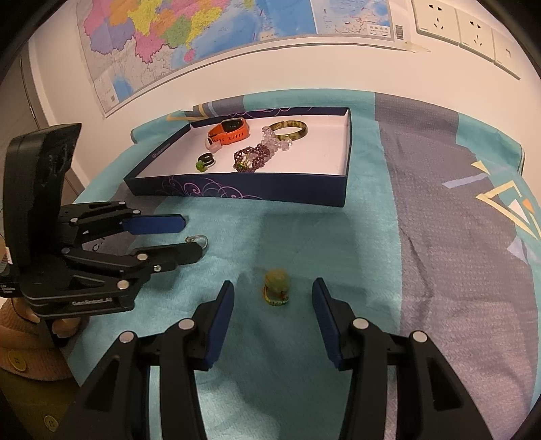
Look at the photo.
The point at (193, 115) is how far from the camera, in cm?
Around 41.7 centimetres.

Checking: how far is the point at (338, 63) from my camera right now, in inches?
Around 10.2 inches.

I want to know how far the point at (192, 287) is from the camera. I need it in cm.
Somewhere near 14.5 centimetres.

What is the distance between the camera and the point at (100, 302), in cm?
Maybe 8.2 centimetres.

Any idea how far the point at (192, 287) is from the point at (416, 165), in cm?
Straight line: 26.2 centimetres.

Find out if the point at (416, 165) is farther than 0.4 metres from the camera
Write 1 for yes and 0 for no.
0

